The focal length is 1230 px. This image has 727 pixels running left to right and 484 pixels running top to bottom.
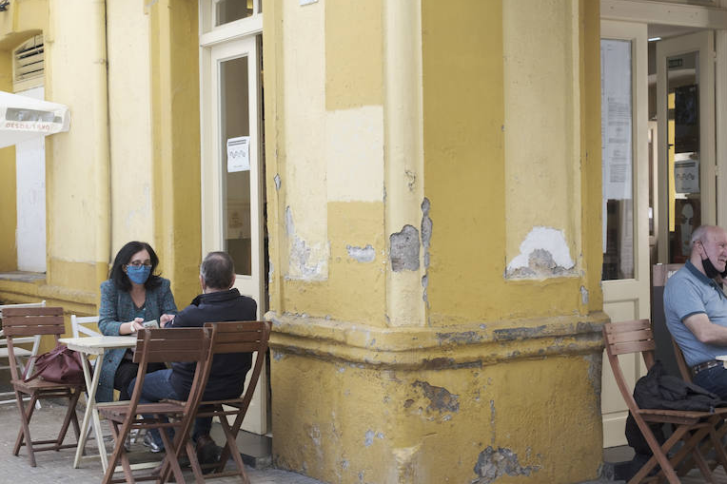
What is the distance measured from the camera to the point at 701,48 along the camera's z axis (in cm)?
769

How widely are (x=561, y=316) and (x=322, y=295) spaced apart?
1.27 m

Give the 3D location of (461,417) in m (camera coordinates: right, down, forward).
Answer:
(0.48, 0.86, 6.05)

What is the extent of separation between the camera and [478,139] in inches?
241

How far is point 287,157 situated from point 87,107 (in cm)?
319

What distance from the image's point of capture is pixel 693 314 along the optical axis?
6.21m

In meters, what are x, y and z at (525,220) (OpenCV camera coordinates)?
(0.84, -0.11, 6.32)

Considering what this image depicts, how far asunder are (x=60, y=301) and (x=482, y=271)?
4780mm

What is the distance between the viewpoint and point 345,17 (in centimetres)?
632

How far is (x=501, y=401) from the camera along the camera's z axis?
6.15 meters

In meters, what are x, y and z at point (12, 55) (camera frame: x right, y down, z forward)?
(-3.28, -1.75, 11.62)

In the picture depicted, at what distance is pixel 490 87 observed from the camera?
6.14m

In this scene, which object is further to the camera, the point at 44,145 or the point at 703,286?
the point at 44,145

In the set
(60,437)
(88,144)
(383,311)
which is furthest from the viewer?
(88,144)

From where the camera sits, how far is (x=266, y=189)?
23.7ft

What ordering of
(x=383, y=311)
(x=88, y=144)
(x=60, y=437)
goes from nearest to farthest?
(x=383, y=311) < (x=60, y=437) < (x=88, y=144)

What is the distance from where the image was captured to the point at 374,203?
243 inches

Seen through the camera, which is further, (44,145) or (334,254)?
(44,145)

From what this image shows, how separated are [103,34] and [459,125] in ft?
13.4

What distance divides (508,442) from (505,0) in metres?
2.23

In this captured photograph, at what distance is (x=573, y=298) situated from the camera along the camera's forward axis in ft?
21.2

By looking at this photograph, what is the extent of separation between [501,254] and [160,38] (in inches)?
131

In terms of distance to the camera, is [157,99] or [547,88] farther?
[157,99]
